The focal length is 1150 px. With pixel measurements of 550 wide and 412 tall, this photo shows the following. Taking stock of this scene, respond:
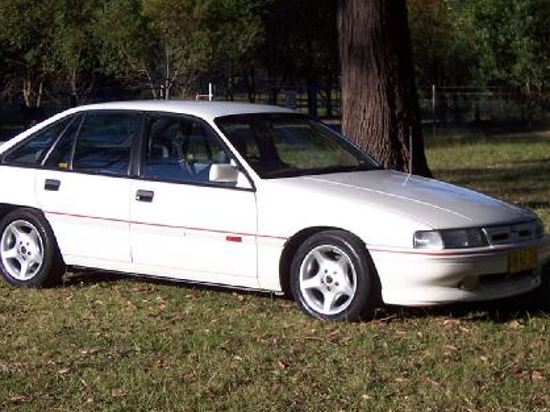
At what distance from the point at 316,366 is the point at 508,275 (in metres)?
1.62

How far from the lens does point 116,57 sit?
32802 mm

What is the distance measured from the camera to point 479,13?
33.8 m

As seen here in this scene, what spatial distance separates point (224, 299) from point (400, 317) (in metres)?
1.36

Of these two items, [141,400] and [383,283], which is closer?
[141,400]

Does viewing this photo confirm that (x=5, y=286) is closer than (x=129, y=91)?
Yes

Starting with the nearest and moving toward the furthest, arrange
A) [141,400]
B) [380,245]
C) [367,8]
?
1. [141,400]
2. [380,245]
3. [367,8]

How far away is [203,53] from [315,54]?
8.12m

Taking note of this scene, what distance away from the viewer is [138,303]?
804 centimetres

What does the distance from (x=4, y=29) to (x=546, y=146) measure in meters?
18.4

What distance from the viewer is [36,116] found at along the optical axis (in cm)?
2995

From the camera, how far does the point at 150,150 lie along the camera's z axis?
8.22m

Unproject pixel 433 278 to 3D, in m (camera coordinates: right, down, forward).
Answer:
(0.95, 0.43, 6.96)

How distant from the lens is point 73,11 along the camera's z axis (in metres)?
34.7

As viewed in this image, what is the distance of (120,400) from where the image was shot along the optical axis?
5.74 meters

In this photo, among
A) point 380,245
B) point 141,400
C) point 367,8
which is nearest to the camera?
point 141,400

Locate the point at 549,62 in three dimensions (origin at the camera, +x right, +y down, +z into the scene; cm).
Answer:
(782, -409, 3303)

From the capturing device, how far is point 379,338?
6.93 meters

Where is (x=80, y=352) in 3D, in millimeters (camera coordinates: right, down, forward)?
(-1134, 854, 6700)

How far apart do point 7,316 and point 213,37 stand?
82.2ft

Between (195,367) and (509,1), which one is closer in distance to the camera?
(195,367)

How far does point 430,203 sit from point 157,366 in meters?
2.14

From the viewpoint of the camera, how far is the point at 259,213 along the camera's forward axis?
7.54 metres
